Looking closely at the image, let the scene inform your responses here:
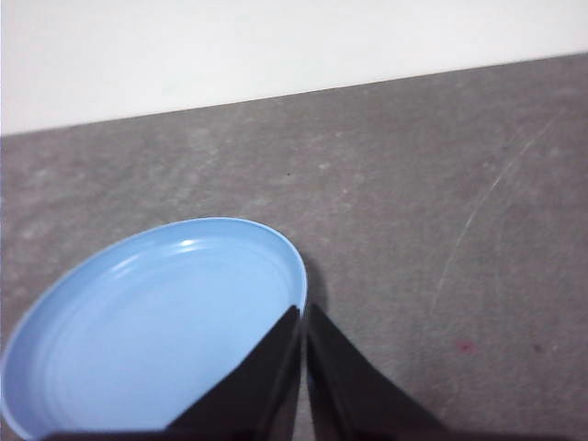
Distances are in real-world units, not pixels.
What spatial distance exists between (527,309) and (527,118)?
304mm

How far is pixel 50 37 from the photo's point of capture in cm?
66.9

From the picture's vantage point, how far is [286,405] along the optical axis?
91 mm

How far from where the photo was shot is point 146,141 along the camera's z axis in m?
0.63

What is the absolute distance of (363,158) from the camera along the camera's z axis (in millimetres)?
463

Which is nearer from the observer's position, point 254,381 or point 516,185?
point 254,381

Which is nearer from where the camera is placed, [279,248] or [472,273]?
[472,273]

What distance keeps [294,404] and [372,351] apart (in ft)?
0.50

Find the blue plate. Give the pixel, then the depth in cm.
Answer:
[156, 331], 28.8 cm

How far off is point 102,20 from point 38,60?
0.14 metres

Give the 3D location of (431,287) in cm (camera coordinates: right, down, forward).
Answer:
(8.9, 4.7, 28.5)

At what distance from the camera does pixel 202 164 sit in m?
0.52

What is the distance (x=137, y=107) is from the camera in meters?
0.73

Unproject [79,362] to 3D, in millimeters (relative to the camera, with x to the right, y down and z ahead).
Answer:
(-146, 94, 274)

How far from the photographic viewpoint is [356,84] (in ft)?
2.25

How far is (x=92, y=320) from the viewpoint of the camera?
11.95 inches

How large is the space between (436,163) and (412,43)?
0.31 metres

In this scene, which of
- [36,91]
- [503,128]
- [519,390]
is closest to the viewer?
[519,390]
